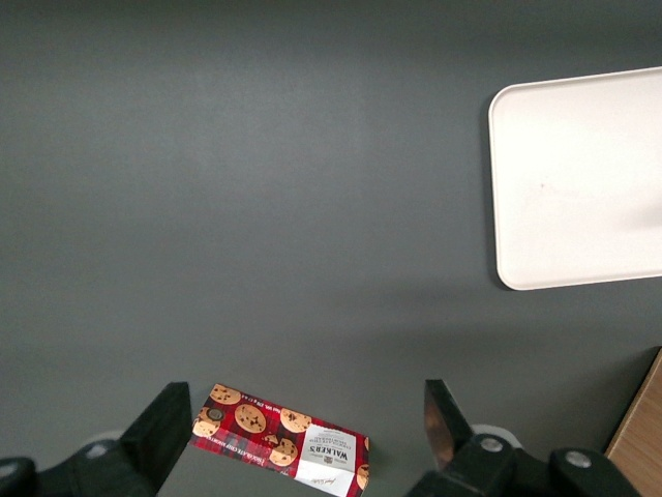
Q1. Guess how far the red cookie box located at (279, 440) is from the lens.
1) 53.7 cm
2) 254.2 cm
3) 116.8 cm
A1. 1

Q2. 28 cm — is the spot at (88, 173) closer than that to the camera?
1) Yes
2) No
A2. 2

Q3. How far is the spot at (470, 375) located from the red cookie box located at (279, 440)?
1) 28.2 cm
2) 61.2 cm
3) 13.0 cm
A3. 1

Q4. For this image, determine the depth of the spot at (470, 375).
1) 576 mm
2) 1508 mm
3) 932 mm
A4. 1

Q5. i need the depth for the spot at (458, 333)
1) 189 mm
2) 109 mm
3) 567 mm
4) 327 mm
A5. 3

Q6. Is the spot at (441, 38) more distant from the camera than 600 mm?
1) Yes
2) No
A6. 2

